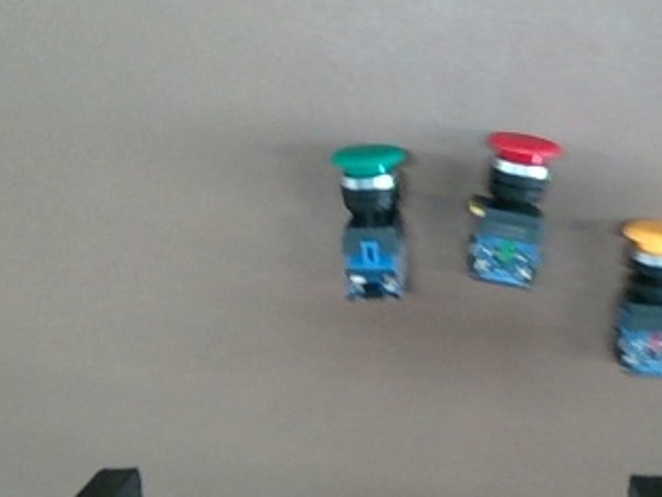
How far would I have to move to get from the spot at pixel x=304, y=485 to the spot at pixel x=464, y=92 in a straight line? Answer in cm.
roughly 25.1cm
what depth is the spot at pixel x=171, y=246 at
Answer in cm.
Roughly 49.2cm from the viewpoint.
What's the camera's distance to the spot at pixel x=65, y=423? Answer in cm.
Close to 52.8cm.
